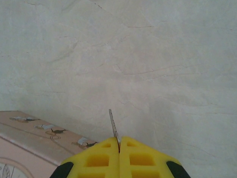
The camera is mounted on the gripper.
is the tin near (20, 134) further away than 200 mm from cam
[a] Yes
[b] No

b

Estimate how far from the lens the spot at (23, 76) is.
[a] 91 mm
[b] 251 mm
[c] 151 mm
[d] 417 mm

b

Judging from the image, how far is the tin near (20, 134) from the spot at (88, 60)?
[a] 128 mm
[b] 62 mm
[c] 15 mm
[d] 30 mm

a

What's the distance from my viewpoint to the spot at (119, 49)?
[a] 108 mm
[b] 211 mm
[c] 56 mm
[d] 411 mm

b

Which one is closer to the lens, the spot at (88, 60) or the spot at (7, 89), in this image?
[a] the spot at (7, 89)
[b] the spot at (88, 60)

b

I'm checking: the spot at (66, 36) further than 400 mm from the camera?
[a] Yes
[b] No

b

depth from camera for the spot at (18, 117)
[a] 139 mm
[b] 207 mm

b

